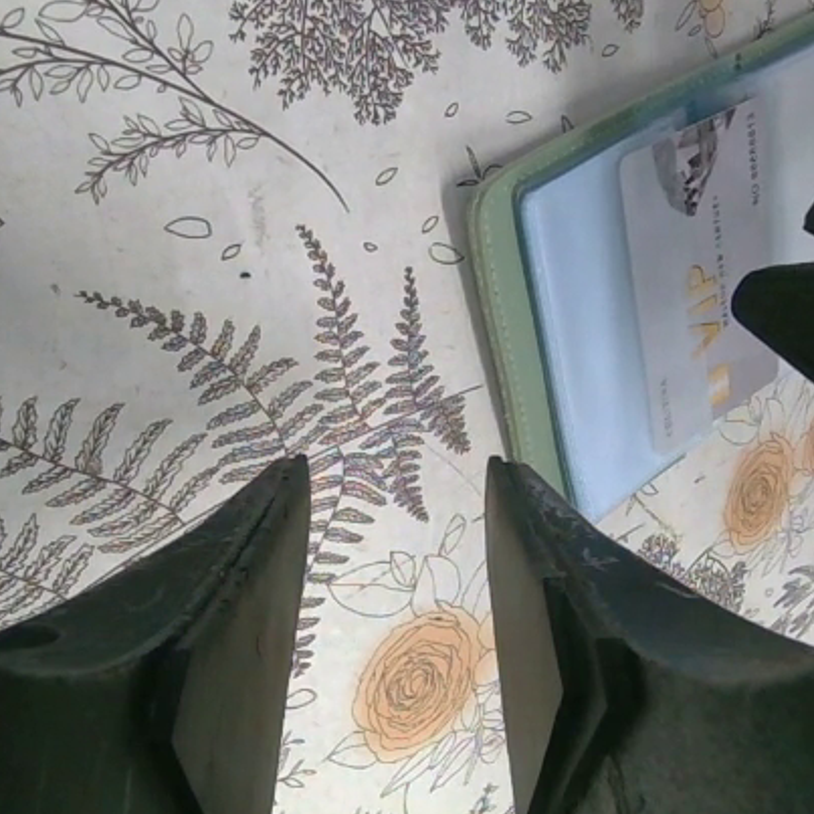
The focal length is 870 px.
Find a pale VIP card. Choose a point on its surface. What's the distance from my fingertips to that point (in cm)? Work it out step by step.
Where the fingertips would meet: at (401, 482), depth ≈ 14.9 cm
Pale VIP card: at (697, 237), depth ≈ 22.9 cm
Forward = object depth - fingertip depth = 22.9 - 14.9 = 8.0 cm
Right of the fingertips ≈ 7.7 cm
Down from the fingertips ≈ -5.5 cm
Straight-line distance = √(forward² + right² + down²) = √(8.0² + 7.7² + (-5.5)²) = 12.4 cm
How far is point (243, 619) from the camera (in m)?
0.087
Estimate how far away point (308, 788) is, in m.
0.204
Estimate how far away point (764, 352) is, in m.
0.262
